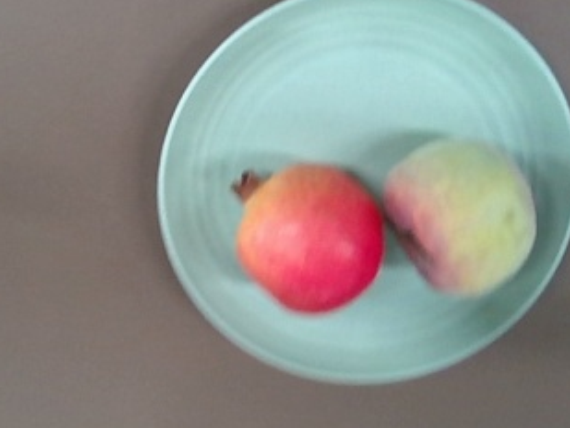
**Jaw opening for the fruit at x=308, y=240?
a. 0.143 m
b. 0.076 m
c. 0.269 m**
b

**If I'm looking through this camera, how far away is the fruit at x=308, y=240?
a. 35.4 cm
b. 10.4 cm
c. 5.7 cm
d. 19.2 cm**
a

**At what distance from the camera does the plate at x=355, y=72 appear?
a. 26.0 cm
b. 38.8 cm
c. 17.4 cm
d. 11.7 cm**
b

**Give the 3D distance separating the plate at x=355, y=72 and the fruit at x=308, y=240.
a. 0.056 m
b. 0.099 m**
b

